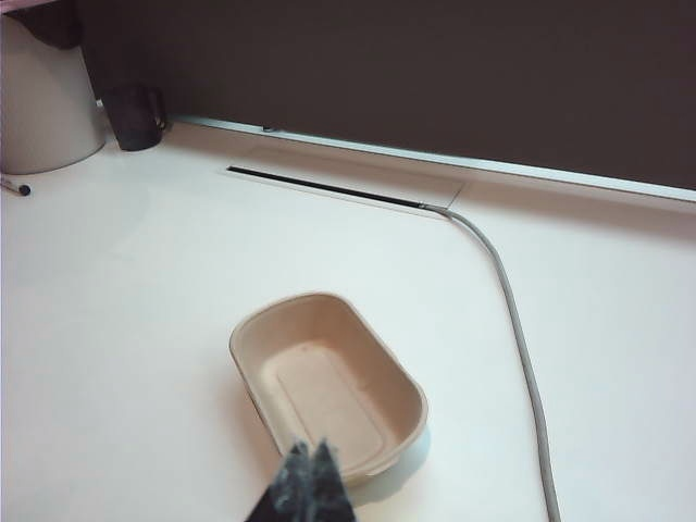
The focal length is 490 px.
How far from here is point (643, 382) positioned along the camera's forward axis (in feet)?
1.365

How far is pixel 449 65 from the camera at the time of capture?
0.642 meters

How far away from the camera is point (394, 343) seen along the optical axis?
0.472 meters

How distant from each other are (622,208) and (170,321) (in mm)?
557

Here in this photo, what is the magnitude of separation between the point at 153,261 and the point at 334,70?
0.374 meters

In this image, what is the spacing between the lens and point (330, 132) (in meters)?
0.803

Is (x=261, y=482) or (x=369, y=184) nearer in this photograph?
(x=261, y=482)

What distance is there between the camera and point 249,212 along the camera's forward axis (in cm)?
68.8

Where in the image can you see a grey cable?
(517,338)

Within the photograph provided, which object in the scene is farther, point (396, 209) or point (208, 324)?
point (396, 209)

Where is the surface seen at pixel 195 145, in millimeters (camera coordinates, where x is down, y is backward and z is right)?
(-205, -890, -285)

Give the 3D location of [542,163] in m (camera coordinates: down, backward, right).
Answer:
(-0.129, -0.666, 0.252)

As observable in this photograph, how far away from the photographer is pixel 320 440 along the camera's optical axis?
38.9 cm

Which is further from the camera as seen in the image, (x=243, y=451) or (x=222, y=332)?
(x=222, y=332)

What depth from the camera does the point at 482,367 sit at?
0.441 m

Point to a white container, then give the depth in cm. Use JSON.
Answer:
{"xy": [44, 103], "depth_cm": 79.2}

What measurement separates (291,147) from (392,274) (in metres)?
0.393

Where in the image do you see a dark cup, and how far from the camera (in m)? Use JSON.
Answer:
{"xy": [134, 115], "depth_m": 0.856}

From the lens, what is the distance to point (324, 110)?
2.564 feet

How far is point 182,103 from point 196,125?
50 millimetres
